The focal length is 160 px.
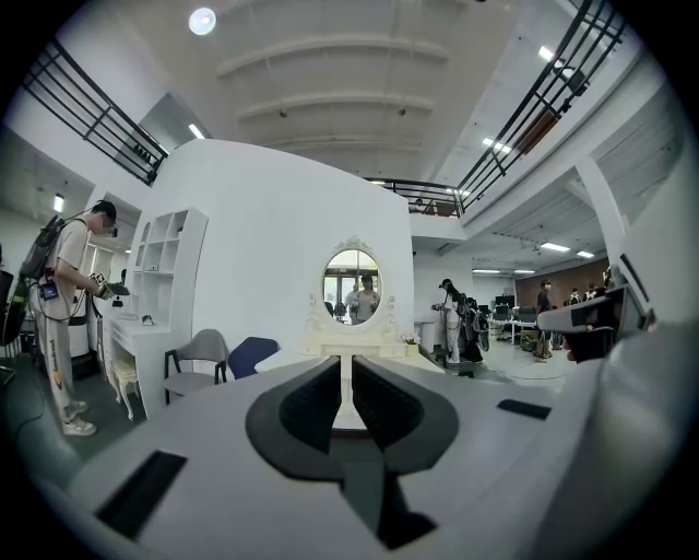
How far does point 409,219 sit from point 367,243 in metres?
0.45

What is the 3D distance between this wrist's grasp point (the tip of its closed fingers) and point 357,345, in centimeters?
98.7

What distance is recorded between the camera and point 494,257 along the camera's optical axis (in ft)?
13.75

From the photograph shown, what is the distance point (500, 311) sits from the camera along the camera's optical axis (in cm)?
390.8

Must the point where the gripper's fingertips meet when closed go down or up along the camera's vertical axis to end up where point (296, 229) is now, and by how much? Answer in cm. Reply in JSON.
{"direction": "up", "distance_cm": 46.2}

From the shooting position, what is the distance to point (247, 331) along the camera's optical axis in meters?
1.20

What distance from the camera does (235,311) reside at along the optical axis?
1.23m

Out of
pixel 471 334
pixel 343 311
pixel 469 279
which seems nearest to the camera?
pixel 343 311

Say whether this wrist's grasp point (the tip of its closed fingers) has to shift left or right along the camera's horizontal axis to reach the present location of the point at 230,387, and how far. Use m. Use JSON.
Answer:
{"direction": "left", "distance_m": 0.064}

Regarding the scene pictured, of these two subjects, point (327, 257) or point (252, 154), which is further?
point (252, 154)

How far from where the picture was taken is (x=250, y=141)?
12.905 ft

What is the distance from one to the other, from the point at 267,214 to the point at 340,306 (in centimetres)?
104.0

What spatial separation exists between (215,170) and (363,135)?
14.835ft

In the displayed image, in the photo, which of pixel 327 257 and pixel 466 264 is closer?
pixel 327 257

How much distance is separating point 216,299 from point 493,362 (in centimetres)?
527.0

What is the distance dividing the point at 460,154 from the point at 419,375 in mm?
6542

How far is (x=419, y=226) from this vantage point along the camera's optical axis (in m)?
3.02

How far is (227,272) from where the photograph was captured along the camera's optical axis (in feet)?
4.20

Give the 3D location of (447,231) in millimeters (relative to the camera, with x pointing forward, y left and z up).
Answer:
(2987, -2011, 948)

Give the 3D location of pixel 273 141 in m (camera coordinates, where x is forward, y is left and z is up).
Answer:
(4.130, 2.378, 4.373)

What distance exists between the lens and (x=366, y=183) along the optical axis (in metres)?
1.40

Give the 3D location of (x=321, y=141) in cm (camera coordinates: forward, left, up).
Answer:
(432.7, 83.2, 432.8)

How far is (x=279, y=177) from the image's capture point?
1424 mm

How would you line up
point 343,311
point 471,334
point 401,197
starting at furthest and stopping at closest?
1. point 471,334
2. point 401,197
3. point 343,311

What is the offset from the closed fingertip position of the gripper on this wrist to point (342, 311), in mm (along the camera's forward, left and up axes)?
(1099, 49, -193)

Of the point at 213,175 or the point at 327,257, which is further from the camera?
the point at 213,175

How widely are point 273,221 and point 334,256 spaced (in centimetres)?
64.5
